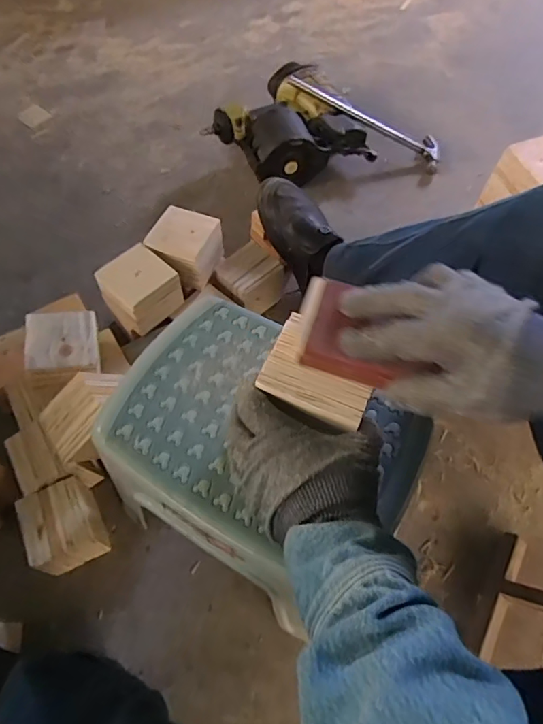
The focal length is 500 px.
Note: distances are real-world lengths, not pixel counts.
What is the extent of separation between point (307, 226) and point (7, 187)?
2.217ft

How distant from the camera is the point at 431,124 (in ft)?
3.975

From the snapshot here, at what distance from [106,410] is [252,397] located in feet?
0.614

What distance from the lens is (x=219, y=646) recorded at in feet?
2.255

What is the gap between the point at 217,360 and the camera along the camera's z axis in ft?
1.733

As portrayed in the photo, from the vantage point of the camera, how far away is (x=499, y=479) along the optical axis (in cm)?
77.6

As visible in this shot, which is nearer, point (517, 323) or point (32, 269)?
point (517, 323)

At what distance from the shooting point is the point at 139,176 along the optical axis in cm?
111.1

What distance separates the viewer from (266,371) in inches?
16.49

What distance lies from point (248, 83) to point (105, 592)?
4.065 feet

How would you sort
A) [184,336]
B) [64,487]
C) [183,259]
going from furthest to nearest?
[183,259] > [64,487] > [184,336]

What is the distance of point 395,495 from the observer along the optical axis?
0.471 m

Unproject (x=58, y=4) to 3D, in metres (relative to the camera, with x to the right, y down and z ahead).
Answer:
(-0.629, -1.055, 1.467)

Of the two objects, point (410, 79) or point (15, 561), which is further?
point (410, 79)

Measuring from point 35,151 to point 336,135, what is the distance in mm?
688

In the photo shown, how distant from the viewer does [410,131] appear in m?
1.203

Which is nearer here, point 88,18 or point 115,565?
point 115,565

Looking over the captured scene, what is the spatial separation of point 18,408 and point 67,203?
0.532 meters

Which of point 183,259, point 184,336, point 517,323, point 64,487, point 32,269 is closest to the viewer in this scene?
point 517,323

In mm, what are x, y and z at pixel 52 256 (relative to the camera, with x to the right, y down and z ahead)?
(-448, -216, 1016)

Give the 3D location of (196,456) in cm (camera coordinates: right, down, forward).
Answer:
(-7.3, 9.1, 47.9)

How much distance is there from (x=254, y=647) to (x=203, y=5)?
163.5 cm

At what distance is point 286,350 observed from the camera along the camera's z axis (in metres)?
0.428
